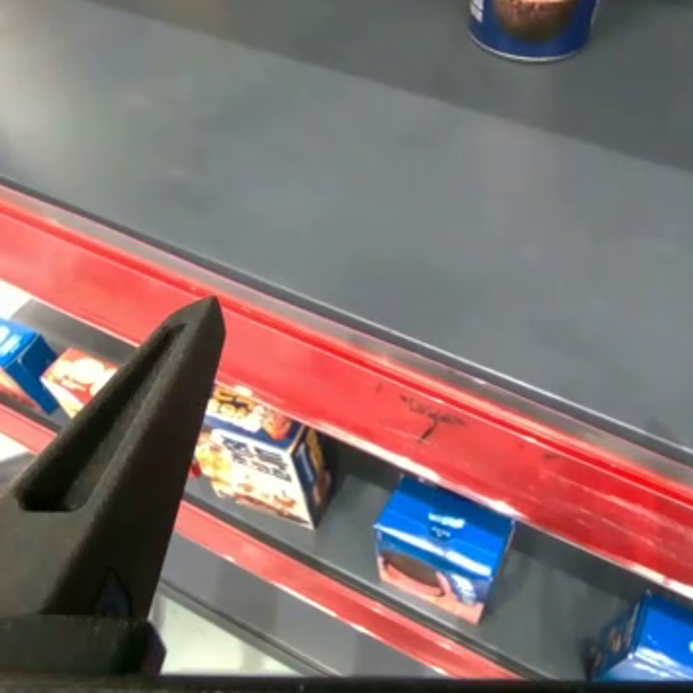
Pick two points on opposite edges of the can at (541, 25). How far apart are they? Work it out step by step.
Actual size ≈ 6.9 cm
Endpoints: (470, 25), (590, 25)
Size in the image = 590 - 470 = 120 px
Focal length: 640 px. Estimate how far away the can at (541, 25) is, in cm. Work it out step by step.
Distance from the camera = focal length · actual size / size in the image = 640 · 6.9 / 120 = 36.8 cm
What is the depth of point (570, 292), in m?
0.269
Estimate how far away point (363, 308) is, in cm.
25.9
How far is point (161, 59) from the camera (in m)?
0.353
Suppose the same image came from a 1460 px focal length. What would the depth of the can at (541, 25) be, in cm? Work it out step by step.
Distance from the camera = focal length · actual size / size in the image = 1460 · 6.9 / 120 = 84.0 cm
